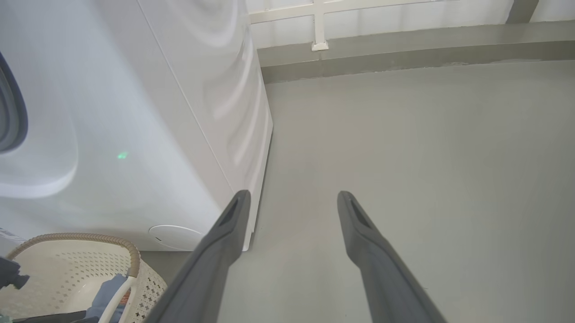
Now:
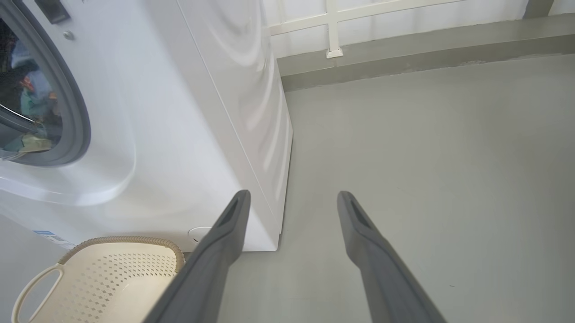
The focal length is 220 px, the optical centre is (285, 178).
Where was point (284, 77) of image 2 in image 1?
[265, 68]
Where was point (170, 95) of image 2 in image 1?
[107, 73]
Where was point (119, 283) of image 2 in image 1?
[76, 283]
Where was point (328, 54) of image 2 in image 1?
[313, 47]
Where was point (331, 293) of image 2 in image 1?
[302, 297]
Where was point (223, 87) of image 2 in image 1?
[182, 69]
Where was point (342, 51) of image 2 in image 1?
[328, 44]
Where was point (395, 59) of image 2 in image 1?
[380, 56]
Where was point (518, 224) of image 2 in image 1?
[492, 228]
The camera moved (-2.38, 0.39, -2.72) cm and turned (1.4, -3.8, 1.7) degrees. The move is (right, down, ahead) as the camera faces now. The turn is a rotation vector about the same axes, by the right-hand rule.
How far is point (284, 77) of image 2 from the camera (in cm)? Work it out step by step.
Same point in image 1: (265, 68)
Lens distortion: small
Corrected for the turn = (265, 68) rotated by (-1.4, 3.8, -1.7) degrees = (277, 76)
Parallax in x = 277 - 284 = -7 px, too small to triangulate
Depth by eye ≈ 100.1 cm
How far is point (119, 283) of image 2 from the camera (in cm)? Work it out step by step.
Same point in image 1: (76, 283)
Lens distortion: too large to triangulate
Depth by eye ≈ 50.7 cm
